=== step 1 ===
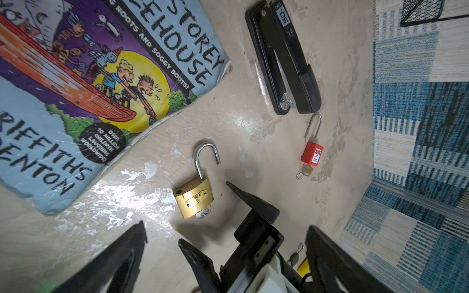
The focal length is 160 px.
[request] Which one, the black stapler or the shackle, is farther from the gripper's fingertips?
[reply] black stapler
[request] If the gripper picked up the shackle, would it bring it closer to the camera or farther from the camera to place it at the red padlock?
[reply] farther
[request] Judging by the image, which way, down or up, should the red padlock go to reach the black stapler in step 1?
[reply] up
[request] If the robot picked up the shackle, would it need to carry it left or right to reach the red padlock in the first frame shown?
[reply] right
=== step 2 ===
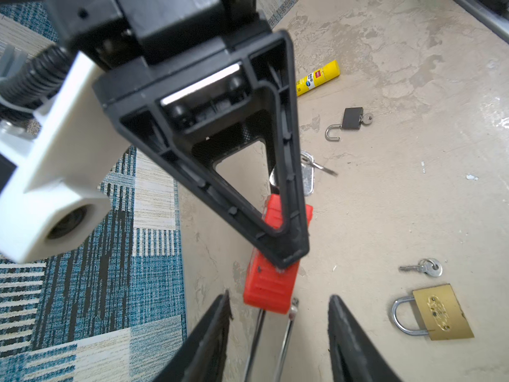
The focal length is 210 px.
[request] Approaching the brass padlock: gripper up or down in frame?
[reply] down
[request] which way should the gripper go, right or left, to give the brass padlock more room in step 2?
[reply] left
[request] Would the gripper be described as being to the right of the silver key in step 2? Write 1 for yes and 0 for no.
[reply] 0
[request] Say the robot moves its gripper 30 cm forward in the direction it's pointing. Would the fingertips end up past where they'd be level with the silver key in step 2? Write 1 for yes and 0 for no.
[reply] 1
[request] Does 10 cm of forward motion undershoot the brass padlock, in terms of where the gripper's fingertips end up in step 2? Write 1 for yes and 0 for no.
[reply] 0
